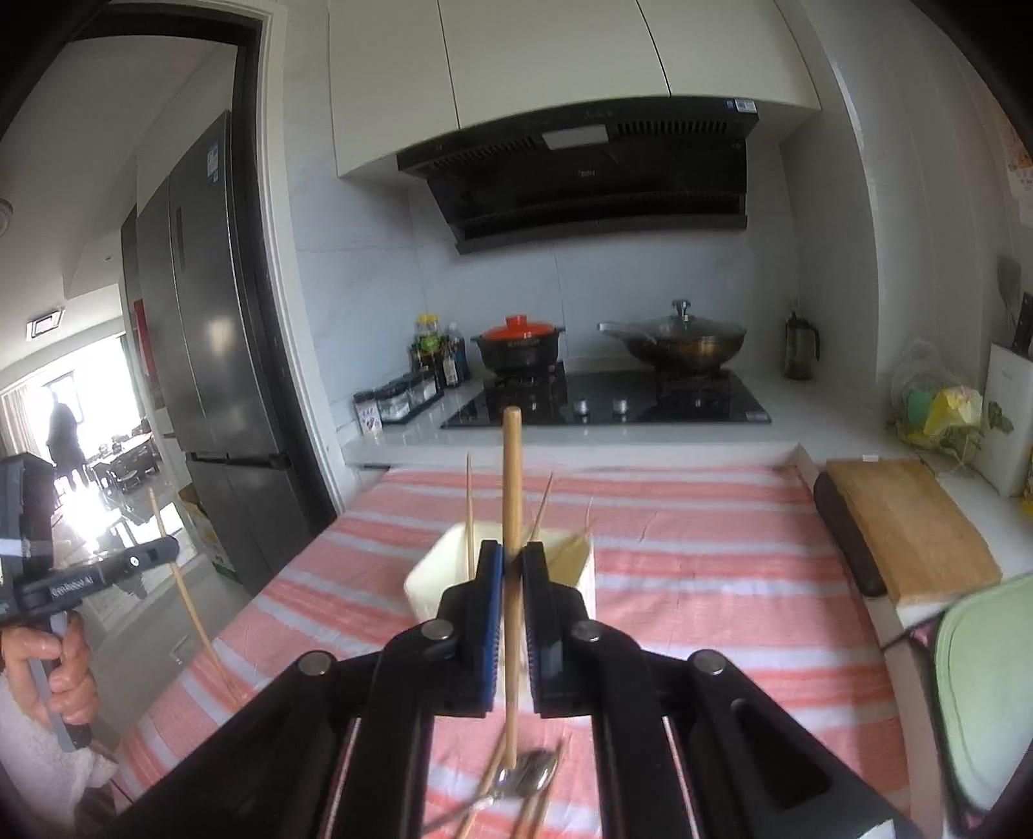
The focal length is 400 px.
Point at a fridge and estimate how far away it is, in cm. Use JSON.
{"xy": [207, 362], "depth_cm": 95.0}
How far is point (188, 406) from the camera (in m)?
1.10
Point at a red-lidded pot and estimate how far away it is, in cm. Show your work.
Location: (520, 343)
Edge pixels: (479, 351), (558, 337)
Size in pixels = √((558 - 479)² + (351 - 337)²) = 80 px
True size ≈ 20.8 cm
Depth = focal length · true size / size in pixels = 400 · 20.8 / 80 = 104.0 cm
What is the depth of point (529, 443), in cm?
79.1
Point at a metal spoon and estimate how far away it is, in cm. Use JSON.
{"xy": [527, 778], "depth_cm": 24.9}
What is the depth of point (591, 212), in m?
0.96
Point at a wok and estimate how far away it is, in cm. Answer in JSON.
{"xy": [675, 343], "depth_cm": 77.1}
